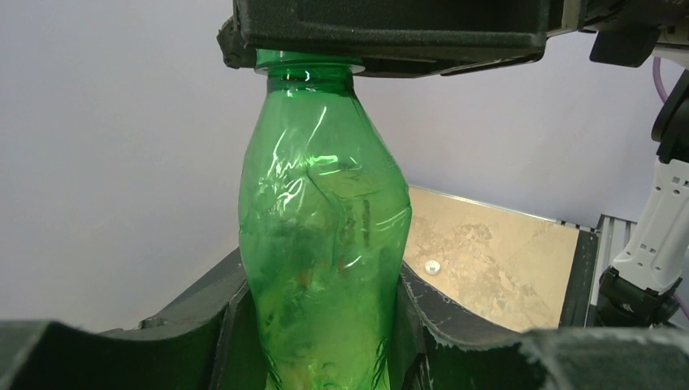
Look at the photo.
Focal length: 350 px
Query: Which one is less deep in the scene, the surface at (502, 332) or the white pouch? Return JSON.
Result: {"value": null}
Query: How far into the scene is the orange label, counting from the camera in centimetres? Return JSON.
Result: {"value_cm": null}
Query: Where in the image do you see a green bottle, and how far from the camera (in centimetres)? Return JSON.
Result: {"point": [326, 227], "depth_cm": 9.5}
